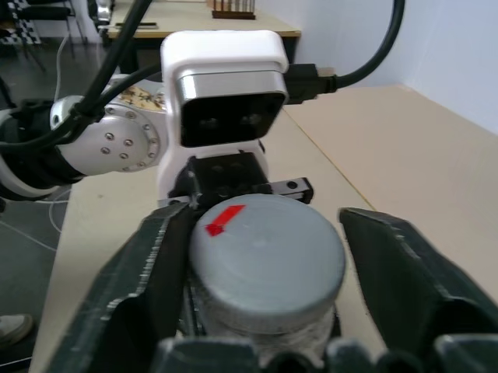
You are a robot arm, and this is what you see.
**Question:** Does the ribbed grey lid measure less than 3.1 in from side to side? Return a boolean.
**Answer:** True

